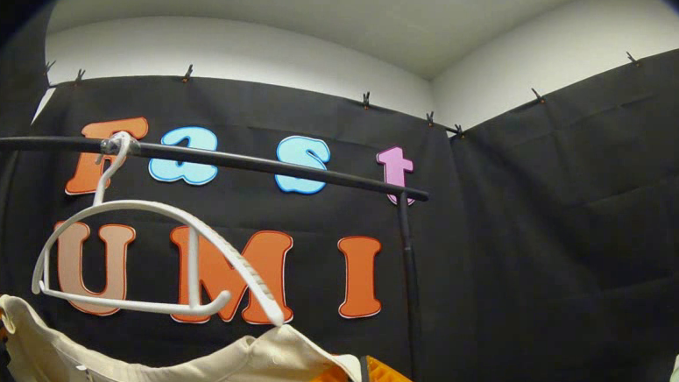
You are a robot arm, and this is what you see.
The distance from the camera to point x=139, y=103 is 890mm.
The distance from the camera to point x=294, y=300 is 763mm.
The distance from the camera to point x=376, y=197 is 1112mm.
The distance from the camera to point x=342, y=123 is 1275mm.
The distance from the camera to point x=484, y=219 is 1286mm.
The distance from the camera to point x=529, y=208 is 1097mm.
